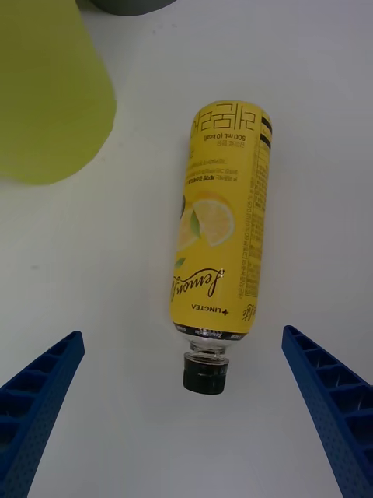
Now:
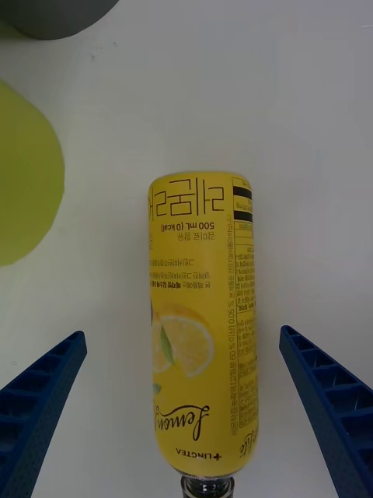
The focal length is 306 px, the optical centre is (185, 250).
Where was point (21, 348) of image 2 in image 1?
[46, 254]
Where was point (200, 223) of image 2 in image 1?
[236, 135]
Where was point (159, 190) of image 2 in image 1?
[206, 112]
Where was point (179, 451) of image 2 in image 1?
[194, 306]
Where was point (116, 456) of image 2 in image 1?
[119, 354]
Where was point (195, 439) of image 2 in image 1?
[209, 295]
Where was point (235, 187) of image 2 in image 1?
[263, 118]
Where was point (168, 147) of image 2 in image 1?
[205, 105]
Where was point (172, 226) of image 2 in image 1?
[214, 136]
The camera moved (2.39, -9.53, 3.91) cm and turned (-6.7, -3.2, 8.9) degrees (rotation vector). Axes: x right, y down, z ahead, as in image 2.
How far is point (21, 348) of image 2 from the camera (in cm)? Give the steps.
Same point in image 1: (46, 254)
Lens distortion: small
Without the rotation = (46, 254) rotated by (6.7, 3.2, -8.9) degrees = (65, 238)
Parallax in y = 238 - 348 = -110 px
Pixels from centre = 238 - 250 = -12 px
Depth = (focal length × move down - pixels from centre × move ahead) / parallax = (306 × (-9.53) - (-12) × 3.91) / (-110) = (-2916.18 - (-46.92)) / (-110) = -2869.26 / (-110) = 26.1 cm
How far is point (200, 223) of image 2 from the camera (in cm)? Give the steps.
Same point in image 1: (236, 135)
Lens distortion: small
Without the rotation = (236, 135) rotated by (6.7, 3.2, -8.9) degrees = (234, 82)
Parallax in y = 82 - 223 = -141 px
Pixels from centre = 82 - 250 = -168 px
Depth = (focal length × move down - pixels from centre × move ahead) / parallax = (306 × (-9.53) - (-168) × 3.91) / (-141) = (-2916.18 - (-656.88)) / (-141) = -2259.3 / (-141) = 16.0 cm
